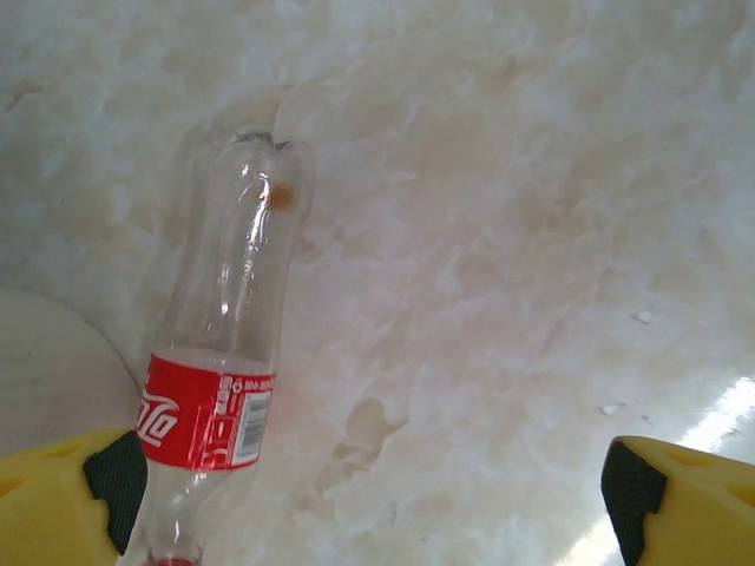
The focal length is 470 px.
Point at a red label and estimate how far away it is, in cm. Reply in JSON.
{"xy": [201, 421], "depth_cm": 20.5}
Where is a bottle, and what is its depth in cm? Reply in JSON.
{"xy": [214, 364], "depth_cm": 20.8}
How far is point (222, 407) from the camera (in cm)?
20.8
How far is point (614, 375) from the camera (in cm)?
23.9
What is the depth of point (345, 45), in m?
0.27
